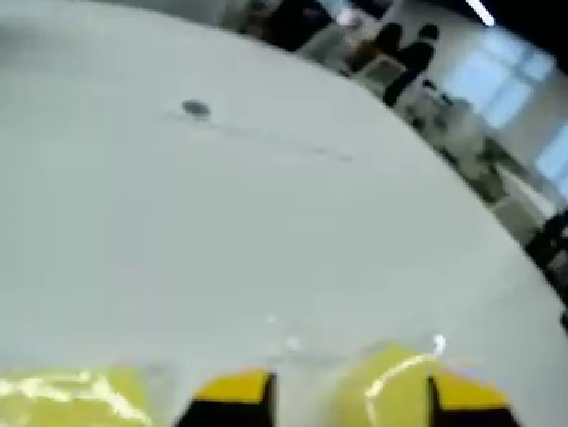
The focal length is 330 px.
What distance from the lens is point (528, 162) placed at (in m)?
3.304

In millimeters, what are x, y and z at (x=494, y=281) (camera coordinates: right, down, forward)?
(308, 101, 396)

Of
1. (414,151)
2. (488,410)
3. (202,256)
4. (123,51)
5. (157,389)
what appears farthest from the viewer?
(414,151)

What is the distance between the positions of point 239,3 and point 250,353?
2984 millimetres

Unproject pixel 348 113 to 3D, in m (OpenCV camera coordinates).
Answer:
(0.135, -0.219, 0.671)

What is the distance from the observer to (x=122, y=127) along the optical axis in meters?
0.281

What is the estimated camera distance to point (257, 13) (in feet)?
8.524

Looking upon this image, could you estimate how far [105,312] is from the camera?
154 millimetres

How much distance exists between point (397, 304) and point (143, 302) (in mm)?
208

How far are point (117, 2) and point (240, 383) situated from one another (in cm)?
102.2

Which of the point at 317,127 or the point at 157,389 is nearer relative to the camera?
the point at 157,389

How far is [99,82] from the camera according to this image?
0.319 m

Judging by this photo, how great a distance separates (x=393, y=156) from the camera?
1.940 ft

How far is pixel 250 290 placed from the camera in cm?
21.3

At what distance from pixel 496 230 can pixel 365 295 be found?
0.510 metres

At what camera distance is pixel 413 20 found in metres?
4.746

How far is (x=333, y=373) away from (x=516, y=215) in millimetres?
1992

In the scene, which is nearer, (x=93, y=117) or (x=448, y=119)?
(x=93, y=117)

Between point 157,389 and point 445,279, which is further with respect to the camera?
point 445,279

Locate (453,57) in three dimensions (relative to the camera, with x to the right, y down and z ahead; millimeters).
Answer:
(2562, -2547, 4192)

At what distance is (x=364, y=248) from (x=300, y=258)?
3.19 inches

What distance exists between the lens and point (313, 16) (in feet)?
5.708

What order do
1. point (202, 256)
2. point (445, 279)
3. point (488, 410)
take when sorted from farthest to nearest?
1. point (445, 279)
2. point (202, 256)
3. point (488, 410)
